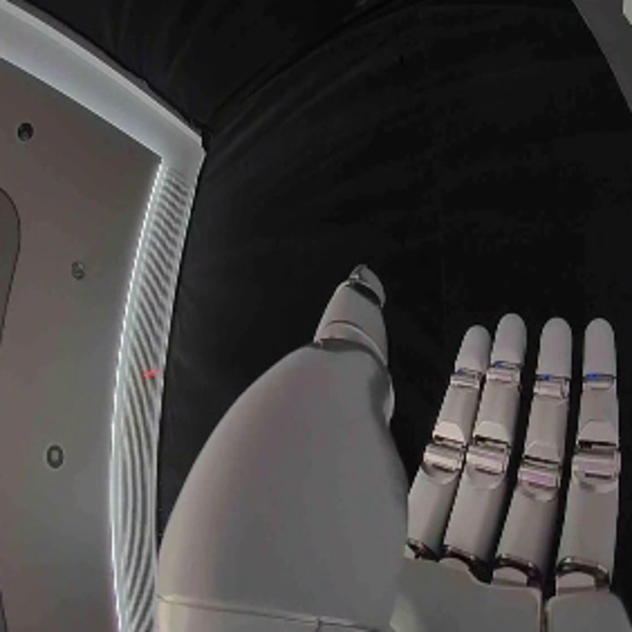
In this picture, how far from the camera is point column 229, row 209?
1. 107.2cm
2. 159.3cm
3. 72.1cm
Answer: 1
What's the z-distance of point column 395, row 191 from the camera?
1. 33.5cm
2. 64.0cm
Answer: 2
At what distance from the camera does point column 290, row 126 appear?
1. 95.5cm
2. 175.6cm
Answer: 1
which is nearer, point column 272, row 231 or point column 263, row 133
1. point column 263, row 133
2. point column 272, row 231
Answer: 2
Estimate the distance between the camera and point column 131, row 467.
1. 42.6cm
2. 66.8cm
3. 104.7cm
Answer: 3
